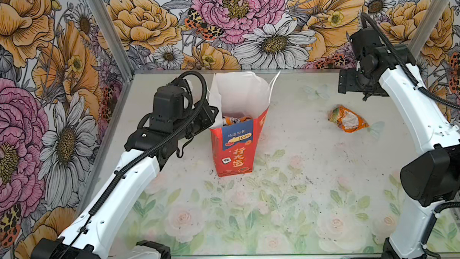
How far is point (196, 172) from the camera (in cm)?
94.6
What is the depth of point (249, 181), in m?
0.923
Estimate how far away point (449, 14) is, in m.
0.983
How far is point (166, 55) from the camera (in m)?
1.220
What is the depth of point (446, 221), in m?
0.847
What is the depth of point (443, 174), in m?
0.487
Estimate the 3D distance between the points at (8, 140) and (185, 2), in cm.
65.6
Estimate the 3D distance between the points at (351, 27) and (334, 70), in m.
0.240
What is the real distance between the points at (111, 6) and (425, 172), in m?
1.077
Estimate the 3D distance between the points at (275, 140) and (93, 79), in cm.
68.6
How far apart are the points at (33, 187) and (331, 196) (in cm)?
82.4
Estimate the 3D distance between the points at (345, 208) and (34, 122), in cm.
89.6
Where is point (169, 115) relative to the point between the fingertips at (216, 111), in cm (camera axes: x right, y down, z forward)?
-7.1, 0.0, -20.5
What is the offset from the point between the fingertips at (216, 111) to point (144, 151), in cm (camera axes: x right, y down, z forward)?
-9.9, 6.1, -26.6
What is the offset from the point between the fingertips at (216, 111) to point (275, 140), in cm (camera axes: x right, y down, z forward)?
18.1, 11.5, 23.1
